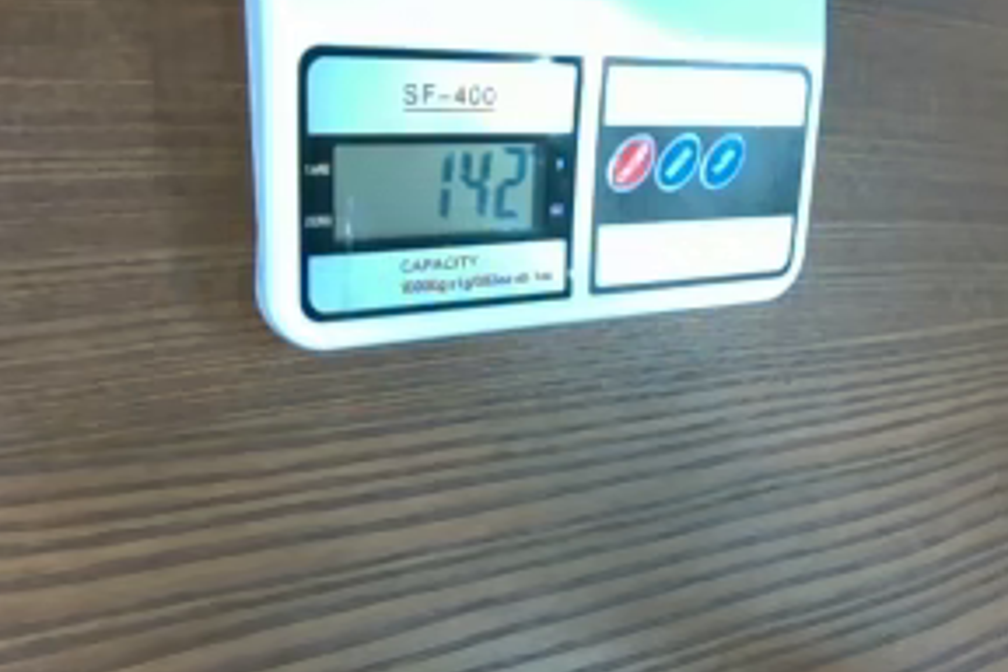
Before I do anything, I need to know how wide the display at column 418, row 187 is. Measure in centimeters. -> 1.9 centimetres
Can you estimate how far the scale at column 533, row 92 is from the display at column 418, row 187 in centimeters? -> 3.5 centimetres
Compute the depth of the scale at column 533, row 92 in camera coordinates. Measure in centimeters. -> 25.1 centimetres
